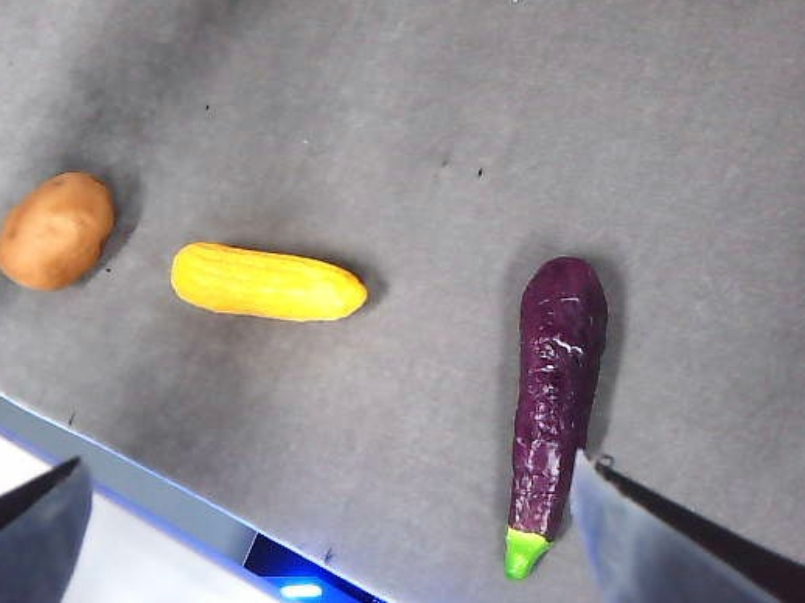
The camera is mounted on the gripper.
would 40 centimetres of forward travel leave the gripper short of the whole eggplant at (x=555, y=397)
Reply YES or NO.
NO

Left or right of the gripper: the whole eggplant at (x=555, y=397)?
right

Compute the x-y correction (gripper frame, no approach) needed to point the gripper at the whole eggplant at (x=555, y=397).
right: 10.7 centimetres; down: 8.1 centimetres

